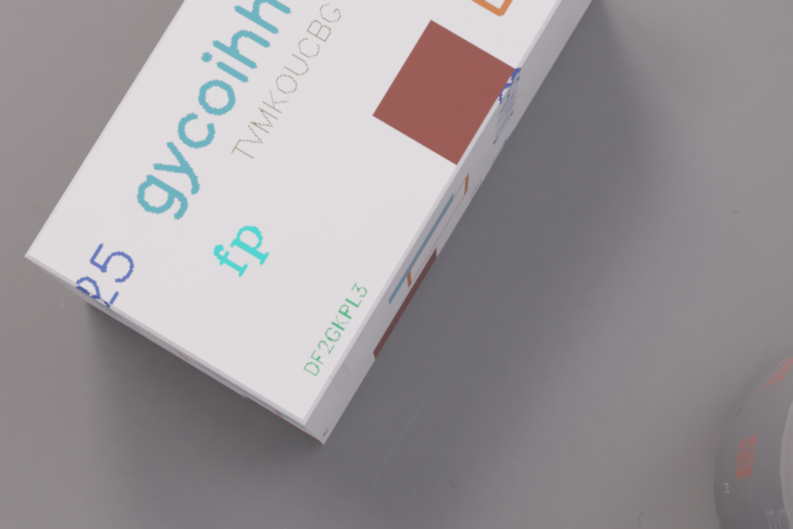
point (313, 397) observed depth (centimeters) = 45.0
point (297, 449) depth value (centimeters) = 53.1
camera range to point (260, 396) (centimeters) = 45.1
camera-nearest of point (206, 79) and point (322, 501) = point (206, 79)
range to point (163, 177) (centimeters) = 45.7
